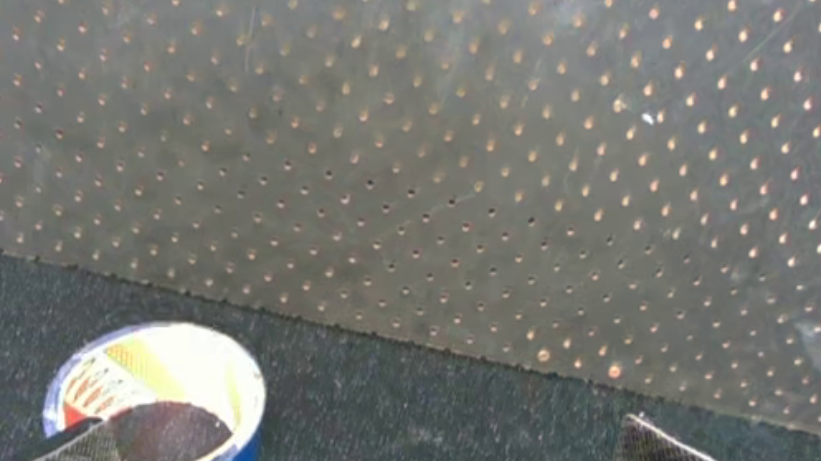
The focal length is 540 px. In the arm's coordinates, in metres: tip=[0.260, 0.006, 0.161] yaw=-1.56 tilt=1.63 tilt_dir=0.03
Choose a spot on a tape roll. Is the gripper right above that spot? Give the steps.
Tape roll: at (157, 420)
Where the gripper would land: below the picture
Gap right in the picture ~ -0.089 m
Gap up in the picture ~ 0.124 m
Picture right, in the arm's axes = (cos(yaw), sin(yaw)) = (cos(-1.56), sin(-1.56)) = (0.011, -1.000)
Picture up, in the arm's axes = (-sin(yaw), cos(yaw)) = (1.000, 0.011)
Move = gap right * picture right + gap up * picture up = -0.089 * (0.011, -1.000) + 0.124 * (1.000, 0.011) = (0.123, 0.090) m
Goal = tip + move = (0.260, 0.006) + (0.123, 0.090) = (0.383, 0.096) m
Distance to move = sqrt(0.123**2 + 0.090**2) = 0.152 m
Lined up (within 0.02 m)? 0.152 >= 0.02, so no
